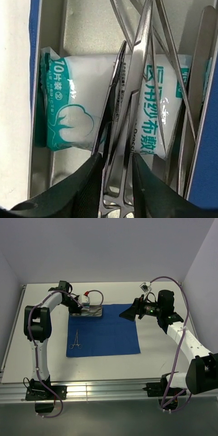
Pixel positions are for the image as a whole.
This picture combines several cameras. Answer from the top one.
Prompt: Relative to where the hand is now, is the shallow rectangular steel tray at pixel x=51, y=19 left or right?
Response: Left

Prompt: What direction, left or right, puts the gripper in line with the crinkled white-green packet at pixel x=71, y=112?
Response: Left

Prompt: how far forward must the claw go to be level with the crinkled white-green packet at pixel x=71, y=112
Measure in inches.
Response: 0.5 in

